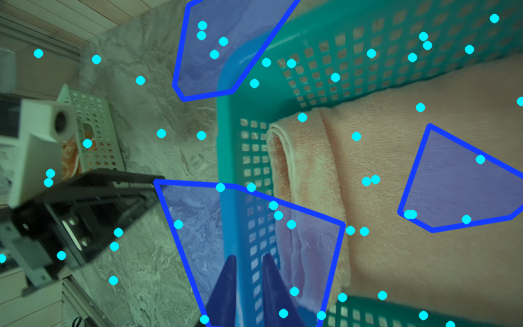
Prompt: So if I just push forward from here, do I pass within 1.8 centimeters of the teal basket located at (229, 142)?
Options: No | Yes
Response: No

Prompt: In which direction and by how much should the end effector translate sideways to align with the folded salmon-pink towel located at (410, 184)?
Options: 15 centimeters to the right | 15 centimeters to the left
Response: 15 centimeters to the right

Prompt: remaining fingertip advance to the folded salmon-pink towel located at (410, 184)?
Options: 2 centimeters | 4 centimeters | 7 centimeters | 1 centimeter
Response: 7 centimeters

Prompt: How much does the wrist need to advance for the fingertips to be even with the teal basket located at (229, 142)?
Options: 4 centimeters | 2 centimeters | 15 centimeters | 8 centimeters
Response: 8 centimeters

